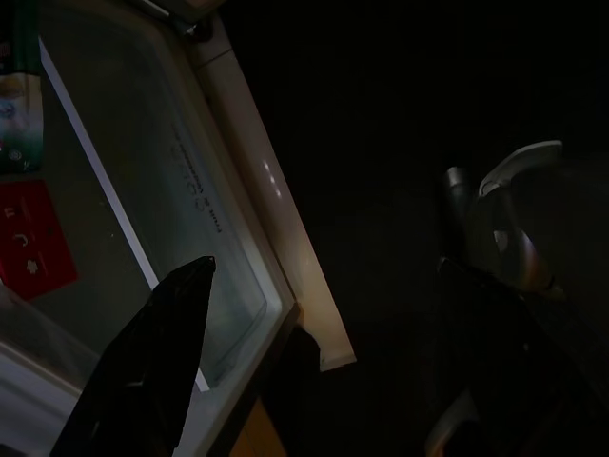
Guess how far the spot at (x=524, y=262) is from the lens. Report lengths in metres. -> 0.255 m
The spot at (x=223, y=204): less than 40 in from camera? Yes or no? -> yes
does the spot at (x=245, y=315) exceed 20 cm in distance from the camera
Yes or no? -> yes
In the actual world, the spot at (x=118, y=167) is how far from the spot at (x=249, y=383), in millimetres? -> 258 mm
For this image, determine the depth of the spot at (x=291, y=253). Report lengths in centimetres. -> 64.1 cm
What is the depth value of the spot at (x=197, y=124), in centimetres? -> 52.5 cm
